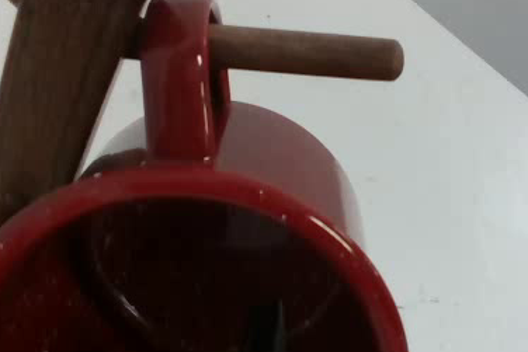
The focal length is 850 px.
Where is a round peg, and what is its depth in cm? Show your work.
Location: (313, 53)
Endpoints: (211, 46), (403, 61)
Size in the image = sqrt((403 - 211)**2 + (61 - 46)**2) = 193 px
Real size ~ 4.3 cm
Distance from the camera = focal length * real size / size in the image = 850 * 4.3 / 193 = 18.9 cm
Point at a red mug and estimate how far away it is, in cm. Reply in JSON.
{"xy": [180, 314], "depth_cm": 25.5}
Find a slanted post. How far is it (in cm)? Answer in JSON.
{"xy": [75, 48], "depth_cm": 18.9}
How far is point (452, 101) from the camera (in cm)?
64.6
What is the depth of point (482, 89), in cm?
67.0
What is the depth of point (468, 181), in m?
0.611
